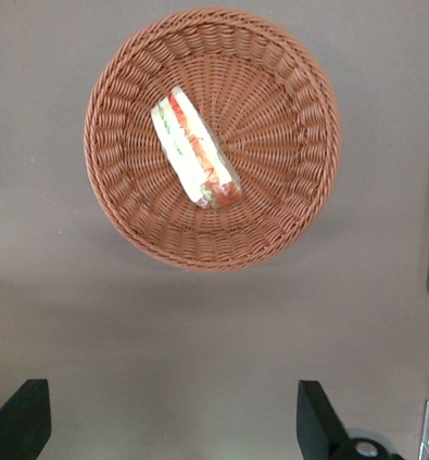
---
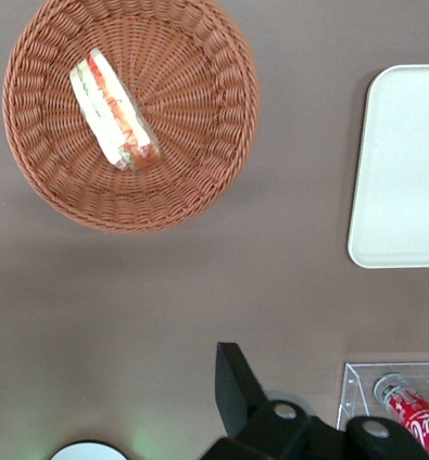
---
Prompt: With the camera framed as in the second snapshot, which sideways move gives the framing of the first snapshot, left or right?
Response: left

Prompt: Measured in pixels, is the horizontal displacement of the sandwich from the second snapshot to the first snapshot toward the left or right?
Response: right

